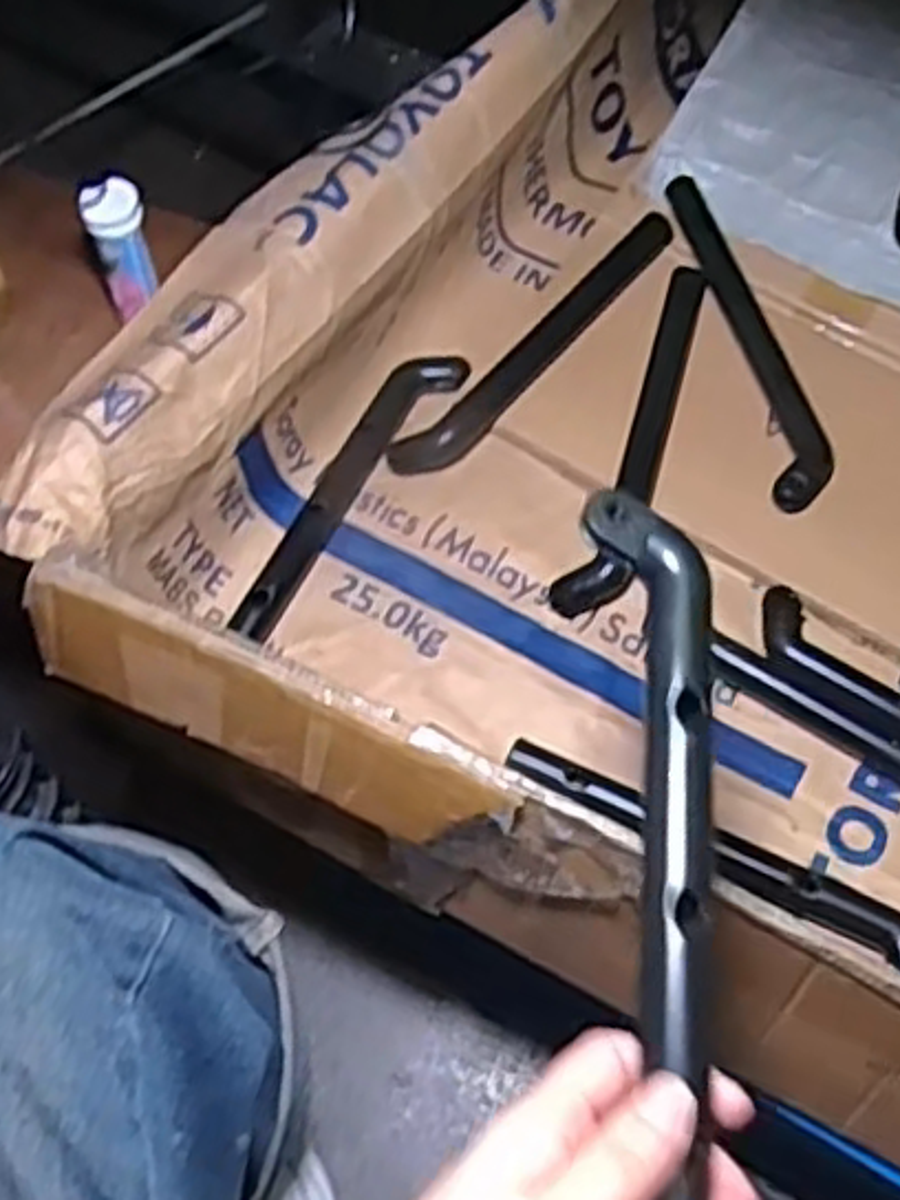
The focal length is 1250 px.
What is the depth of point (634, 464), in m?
0.756
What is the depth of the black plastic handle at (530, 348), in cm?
79.4
